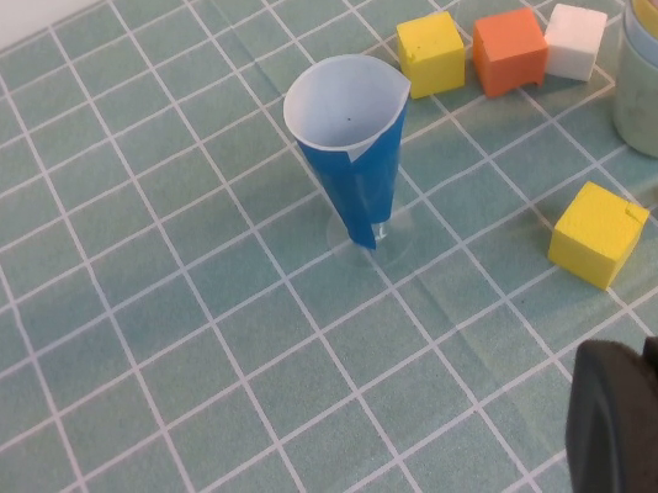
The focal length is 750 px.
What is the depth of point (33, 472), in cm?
39.2
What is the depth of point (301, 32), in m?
0.530
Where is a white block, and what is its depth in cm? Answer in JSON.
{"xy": [576, 40], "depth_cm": 45.8}
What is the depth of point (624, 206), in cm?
38.9
